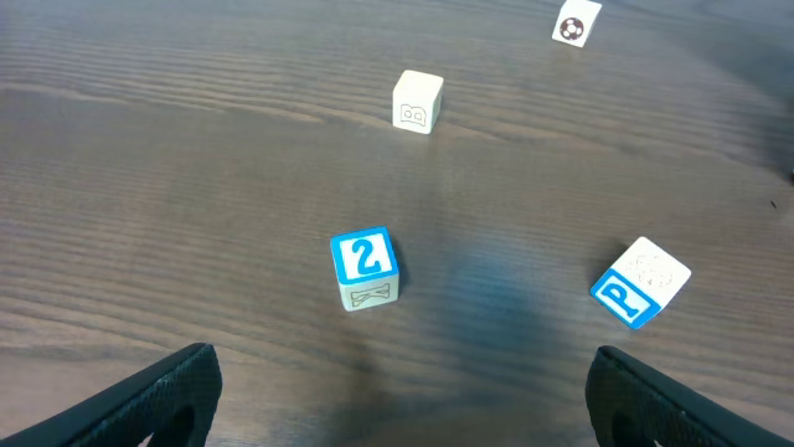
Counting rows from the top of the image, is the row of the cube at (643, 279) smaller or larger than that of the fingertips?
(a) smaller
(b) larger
a
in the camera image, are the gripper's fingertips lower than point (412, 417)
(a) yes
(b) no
b
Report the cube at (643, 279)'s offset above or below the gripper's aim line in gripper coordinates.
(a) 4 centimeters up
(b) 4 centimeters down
b
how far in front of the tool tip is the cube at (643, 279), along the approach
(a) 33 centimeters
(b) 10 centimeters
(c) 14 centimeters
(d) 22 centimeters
b
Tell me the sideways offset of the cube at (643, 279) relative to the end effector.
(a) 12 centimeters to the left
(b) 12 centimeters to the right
b
